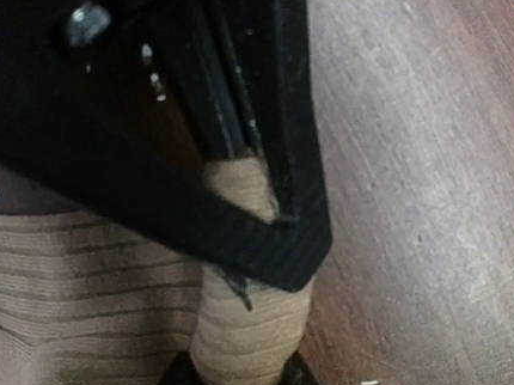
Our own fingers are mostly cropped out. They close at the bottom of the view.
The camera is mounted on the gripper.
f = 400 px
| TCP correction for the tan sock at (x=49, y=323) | 0.056 m left; 0.000 m up |
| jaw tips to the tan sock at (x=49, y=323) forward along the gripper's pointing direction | 0.012 m |
